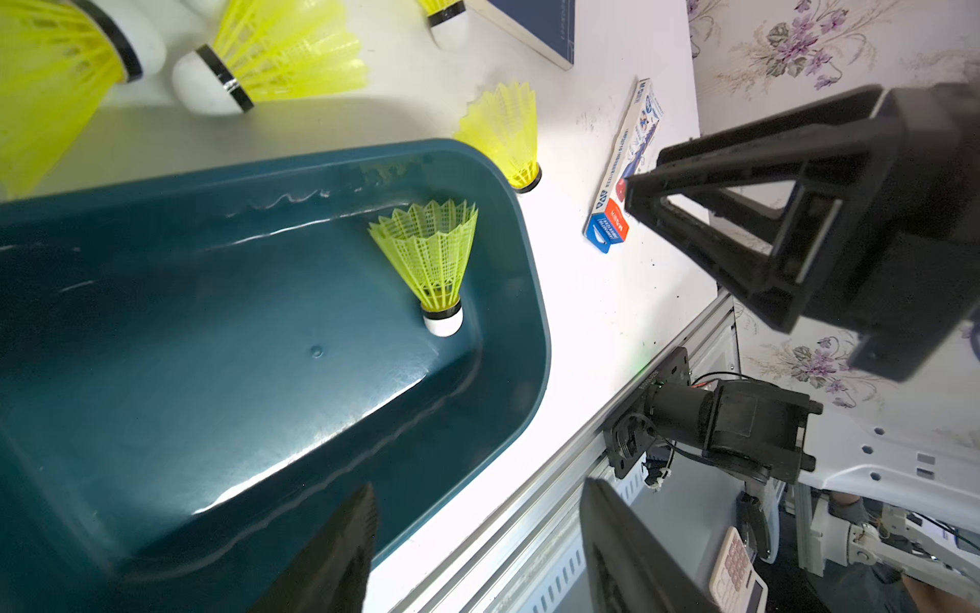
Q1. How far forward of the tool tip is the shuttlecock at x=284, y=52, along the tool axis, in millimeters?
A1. About 120 millimeters

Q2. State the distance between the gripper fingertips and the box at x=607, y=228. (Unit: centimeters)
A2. About 31.3 centimeters

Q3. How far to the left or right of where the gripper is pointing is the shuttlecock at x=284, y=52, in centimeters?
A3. Left by 8.9 centimeters

